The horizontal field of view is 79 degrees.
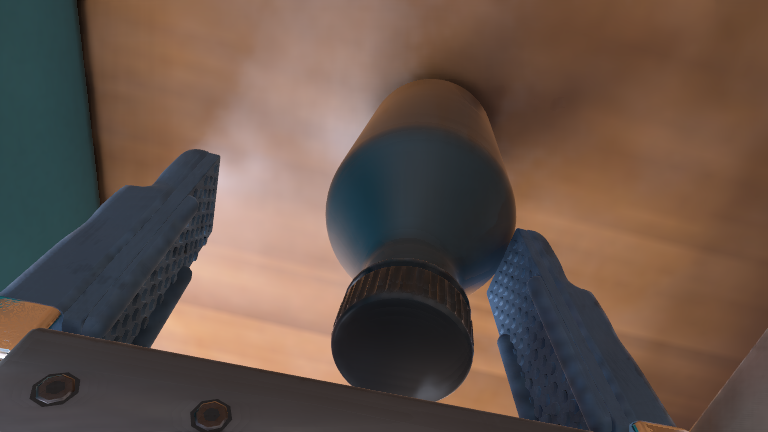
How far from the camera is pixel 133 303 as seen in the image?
0.316 ft

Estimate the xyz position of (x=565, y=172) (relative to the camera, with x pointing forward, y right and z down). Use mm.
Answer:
(271, 105, -25)

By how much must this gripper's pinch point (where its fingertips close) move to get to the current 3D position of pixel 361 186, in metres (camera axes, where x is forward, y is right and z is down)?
(-0.008, -0.001, -0.013)

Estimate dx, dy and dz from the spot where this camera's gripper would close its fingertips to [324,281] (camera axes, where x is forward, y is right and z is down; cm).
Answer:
(16.1, -3.3, 4.0)

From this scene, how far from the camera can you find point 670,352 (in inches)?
12.70

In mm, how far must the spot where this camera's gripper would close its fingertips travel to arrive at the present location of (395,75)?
129

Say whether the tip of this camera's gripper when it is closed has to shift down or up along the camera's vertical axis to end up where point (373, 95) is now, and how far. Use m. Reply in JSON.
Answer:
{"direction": "up", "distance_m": 0.071}

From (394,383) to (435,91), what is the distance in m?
0.144

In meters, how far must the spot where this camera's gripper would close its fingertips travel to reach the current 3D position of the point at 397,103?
0.071

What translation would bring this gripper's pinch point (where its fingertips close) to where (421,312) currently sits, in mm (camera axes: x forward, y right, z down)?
(-55, 14, 16)

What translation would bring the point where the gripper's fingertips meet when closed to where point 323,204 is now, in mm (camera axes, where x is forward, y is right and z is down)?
(136, -31, -11)

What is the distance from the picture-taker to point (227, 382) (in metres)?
0.061

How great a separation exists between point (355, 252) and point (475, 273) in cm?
3.6

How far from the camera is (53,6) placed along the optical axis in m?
0.223

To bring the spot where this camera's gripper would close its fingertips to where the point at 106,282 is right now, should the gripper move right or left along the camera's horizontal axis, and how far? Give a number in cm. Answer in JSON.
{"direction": "left", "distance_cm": 4.3}

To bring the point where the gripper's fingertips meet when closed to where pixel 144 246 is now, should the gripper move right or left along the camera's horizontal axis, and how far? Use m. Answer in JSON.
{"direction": "left", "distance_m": 0.042}

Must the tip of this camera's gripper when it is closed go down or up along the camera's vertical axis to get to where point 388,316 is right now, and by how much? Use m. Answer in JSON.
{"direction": "down", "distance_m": 0.017}

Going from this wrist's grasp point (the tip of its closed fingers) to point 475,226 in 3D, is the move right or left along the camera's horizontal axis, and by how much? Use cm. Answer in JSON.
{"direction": "right", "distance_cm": 3.3}

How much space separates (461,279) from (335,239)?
0.046 meters

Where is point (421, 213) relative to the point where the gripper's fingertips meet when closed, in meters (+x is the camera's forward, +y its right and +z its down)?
(-0.022, 0.017, -0.005)
